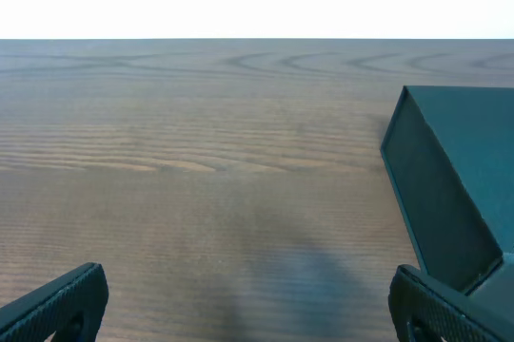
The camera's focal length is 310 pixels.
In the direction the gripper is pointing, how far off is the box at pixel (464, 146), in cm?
13.7 cm.
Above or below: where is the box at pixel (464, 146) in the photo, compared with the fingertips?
Above.
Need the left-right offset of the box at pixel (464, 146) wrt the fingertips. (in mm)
Right 159 mm.
